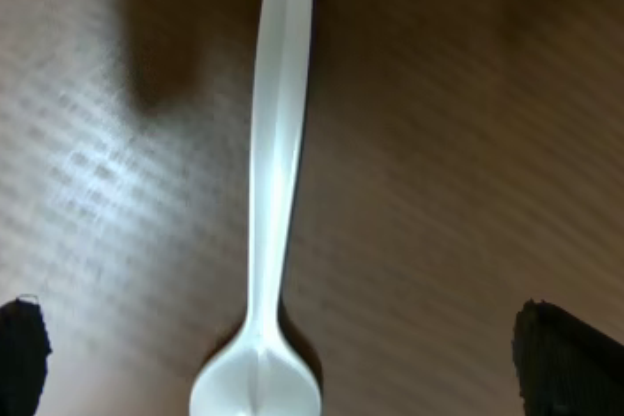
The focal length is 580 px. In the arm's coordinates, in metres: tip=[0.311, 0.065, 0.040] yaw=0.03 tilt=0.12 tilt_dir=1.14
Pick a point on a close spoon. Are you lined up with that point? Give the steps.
Close spoon: at (257, 393)
Where the gripper would land: (261, 197)
Offset right in the picture ≈ -0.002 m
Offset up in the picture ≈ -0.059 m
Picture right, in the arm's axes = (cos(yaw), sin(yaw)) = (cos(0.03), sin(0.03)) = (1.000, 0.030)
Picture up, in the arm's axes = (-sin(yaw), cos(yaw)) = (-0.030, 1.000)
Move = offset right × picture right + offset up × picture up = -0.002 × (1.000, 0.030) + (-0.059) × (-0.030, 1.000) = (0.000, -0.059) m
Target = tip + move = (0.311, 0.065) + (0.000, -0.059) = (0.311, 0.006) m
Length of the move = √(0.000² + (-0.059)²) = 0.059 m
Lined up (within 0.02 m)? 0.059 ≥ 0.02, so no
